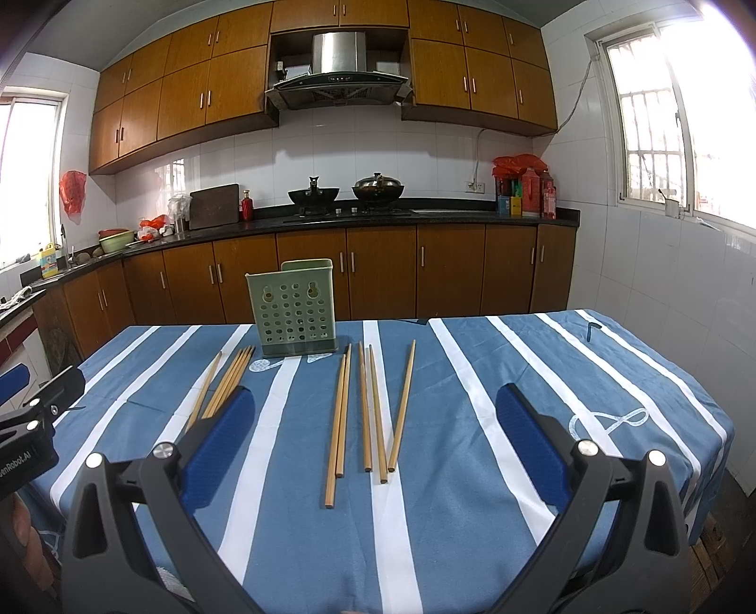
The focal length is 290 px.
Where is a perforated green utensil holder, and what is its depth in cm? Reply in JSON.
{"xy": [292, 299], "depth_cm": 43.0}
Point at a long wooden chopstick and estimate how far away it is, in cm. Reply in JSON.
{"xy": [408, 376], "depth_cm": 40.0}
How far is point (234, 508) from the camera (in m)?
0.20
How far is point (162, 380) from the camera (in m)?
0.37
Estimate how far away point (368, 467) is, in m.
0.25
